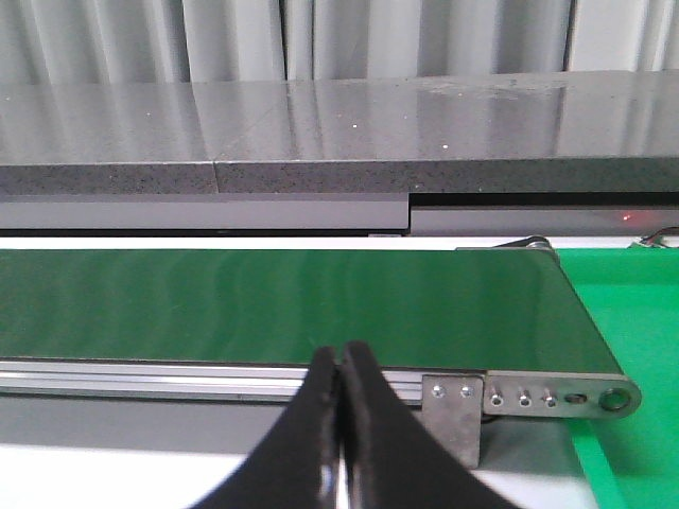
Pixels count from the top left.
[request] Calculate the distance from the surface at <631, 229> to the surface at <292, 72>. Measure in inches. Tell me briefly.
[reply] It comes to 31.6 inches.
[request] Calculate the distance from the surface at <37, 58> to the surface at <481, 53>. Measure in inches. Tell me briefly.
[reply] It comes to 40.7 inches.
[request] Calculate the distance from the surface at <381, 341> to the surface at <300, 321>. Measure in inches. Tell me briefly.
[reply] It comes to 2.3 inches.
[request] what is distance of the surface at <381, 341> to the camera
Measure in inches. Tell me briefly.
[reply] Depth: 12.6 inches.
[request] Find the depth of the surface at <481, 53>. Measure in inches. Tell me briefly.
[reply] 44.2 inches, roughly.
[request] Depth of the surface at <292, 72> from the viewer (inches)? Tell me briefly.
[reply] It's 45.9 inches away.
